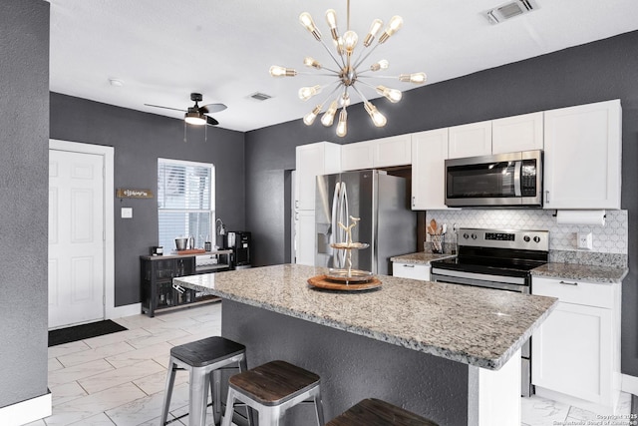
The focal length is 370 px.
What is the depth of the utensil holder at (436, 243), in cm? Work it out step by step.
Endpoints: (437, 233), (437, 253)
True span: about 20.7 cm
Apparent span = 253 - 233 = 20 px
Depth = focal length * true span / apparent span = 370 * 20.7 / 20 = 382.9 cm
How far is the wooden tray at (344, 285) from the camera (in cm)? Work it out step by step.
Endpoints: (307, 282), (381, 285)
True span: about 37.0 cm
Apparent span = sqrt((381 - 307)^2 + (285 - 282)^2) = 74 px
Depth = focal length * true span / apparent span = 370 * 37.0 / 74 = 185.0 cm
